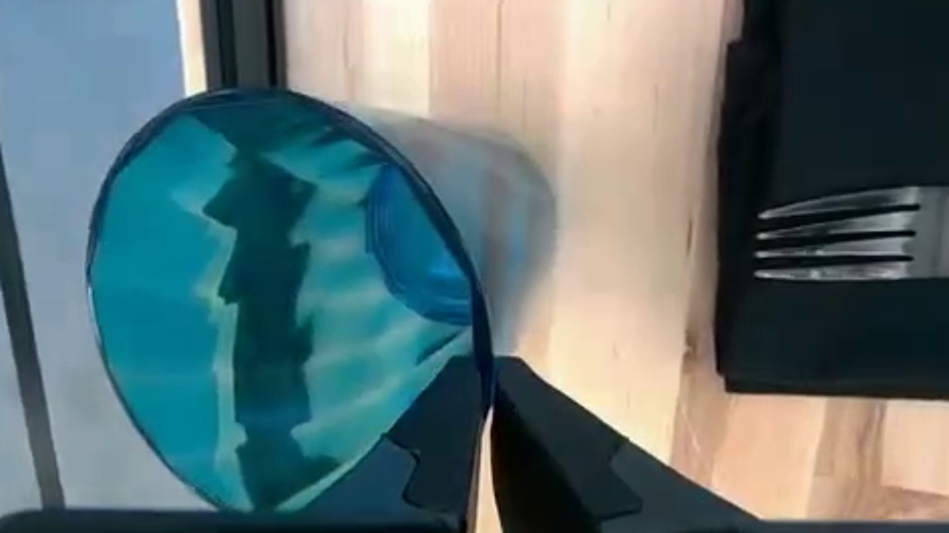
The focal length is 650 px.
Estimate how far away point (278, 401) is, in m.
0.14
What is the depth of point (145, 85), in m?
1.11
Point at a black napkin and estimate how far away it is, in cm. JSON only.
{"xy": [895, 79], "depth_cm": 16.7}
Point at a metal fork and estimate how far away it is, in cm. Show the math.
Location: (923, 232)
Edges: (907, 187), (910, 278)
Apparent size = sqrt((910 - 907)^2 + (278 - 187)^2) = 91 px
True size: about 2.5 cm
Depth = focal length * true size / apparent size = 650 * 2.5 / 91 = 17.9 cm
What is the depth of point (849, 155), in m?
0.17
